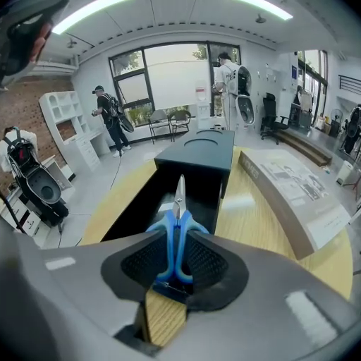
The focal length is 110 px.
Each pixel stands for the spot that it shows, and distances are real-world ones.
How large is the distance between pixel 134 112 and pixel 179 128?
142.3cm

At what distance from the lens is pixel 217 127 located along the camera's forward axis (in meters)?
2.476

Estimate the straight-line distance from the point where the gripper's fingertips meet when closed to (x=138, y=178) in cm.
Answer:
19.1

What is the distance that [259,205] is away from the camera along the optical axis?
178 millimetres

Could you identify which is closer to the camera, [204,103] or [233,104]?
[233,104]

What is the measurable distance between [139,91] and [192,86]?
4.697 feet

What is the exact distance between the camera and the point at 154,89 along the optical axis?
2197mm

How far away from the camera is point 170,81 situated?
2104 mm

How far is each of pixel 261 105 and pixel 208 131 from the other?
2.983m

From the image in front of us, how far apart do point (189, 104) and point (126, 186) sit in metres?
3.151

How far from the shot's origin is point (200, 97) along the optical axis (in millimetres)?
1960

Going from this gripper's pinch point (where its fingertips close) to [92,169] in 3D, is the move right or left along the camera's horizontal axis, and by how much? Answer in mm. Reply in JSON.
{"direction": "left", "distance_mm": 1903}

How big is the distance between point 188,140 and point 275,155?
0.250m

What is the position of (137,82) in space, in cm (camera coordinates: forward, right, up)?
(202.4, -109.7, 256.5)

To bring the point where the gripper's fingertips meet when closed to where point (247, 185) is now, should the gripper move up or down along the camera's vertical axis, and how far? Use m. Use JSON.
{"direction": "up", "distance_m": 0.038}

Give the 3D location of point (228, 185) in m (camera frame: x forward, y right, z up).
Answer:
(0.229, 0.108, -0.012)

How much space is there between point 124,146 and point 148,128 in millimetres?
822

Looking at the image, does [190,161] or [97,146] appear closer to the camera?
[190,161]

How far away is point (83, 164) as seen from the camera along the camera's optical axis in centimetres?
174.8

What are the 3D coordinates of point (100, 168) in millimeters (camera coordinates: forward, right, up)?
(1982, -1758, 249)

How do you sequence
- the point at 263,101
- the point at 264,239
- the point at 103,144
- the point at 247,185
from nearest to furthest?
the point at 264,239 < the point at 247,185 < the point at 263,101 < the point at 103,144

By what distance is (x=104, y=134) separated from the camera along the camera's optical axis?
8.052 feet

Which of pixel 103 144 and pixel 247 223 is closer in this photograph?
pixel 247 223

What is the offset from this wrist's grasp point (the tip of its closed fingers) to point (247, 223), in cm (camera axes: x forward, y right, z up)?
(5.0, 12.5, -2.4)

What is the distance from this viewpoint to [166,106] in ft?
8.303

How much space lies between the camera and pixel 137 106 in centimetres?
245.1

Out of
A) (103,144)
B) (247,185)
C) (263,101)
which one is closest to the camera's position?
(247,185)
